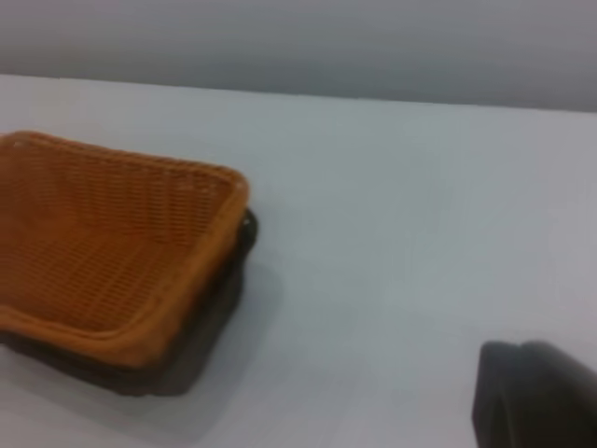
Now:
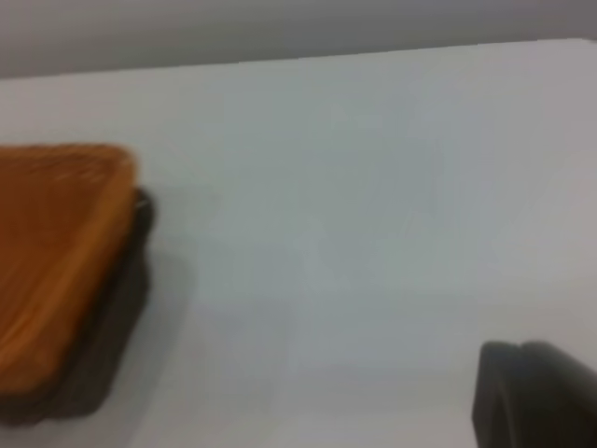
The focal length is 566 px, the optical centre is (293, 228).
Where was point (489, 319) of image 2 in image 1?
hidden
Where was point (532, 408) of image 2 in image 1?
on the gripper
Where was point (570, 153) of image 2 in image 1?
out of view
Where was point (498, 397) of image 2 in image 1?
on the gripper
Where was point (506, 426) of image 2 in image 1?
on the gripper
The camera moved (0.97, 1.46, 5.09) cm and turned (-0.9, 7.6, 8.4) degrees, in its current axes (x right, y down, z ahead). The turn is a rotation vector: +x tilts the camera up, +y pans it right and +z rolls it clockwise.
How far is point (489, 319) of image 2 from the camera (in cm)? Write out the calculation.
Same point in image 1: hidden, so can't triangulate
Depth by eye: about 38.2 cm
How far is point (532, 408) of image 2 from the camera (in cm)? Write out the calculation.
Same point in image 1: it moves with the camera, so can't triangulate
Depth by eye: about 9.5 cm
